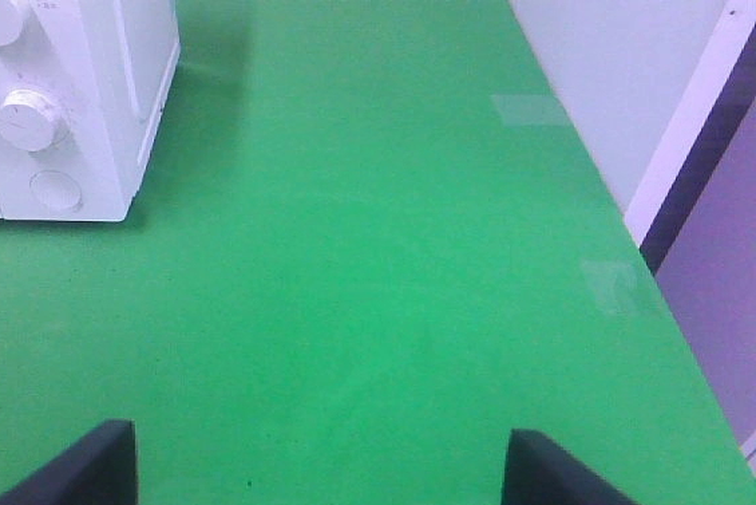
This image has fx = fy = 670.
the small round white button at 55,188 width (real): 34 mm
